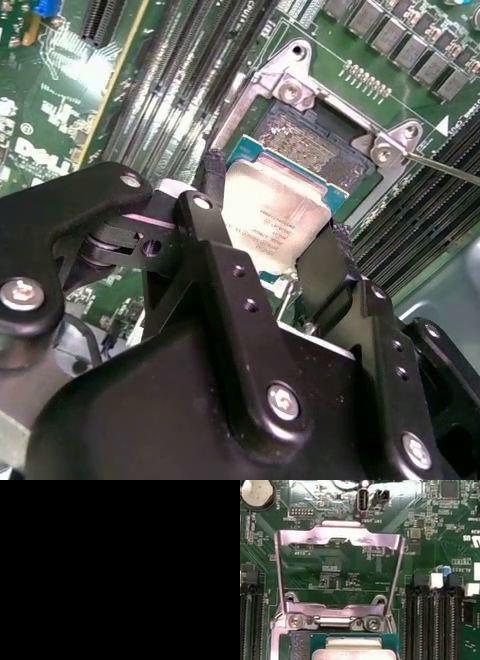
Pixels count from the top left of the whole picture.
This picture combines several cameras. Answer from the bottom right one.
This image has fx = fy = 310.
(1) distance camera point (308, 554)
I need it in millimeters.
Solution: roughly 188 mm
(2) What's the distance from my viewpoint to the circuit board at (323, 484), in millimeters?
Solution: roughly 191 mm
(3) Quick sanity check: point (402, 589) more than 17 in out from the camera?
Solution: no
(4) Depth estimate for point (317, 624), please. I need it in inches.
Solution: roughly 7.1 in
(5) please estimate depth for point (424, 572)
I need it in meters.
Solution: roughly 0.195 m
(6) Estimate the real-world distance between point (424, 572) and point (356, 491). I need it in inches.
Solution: roughly 2.6 in
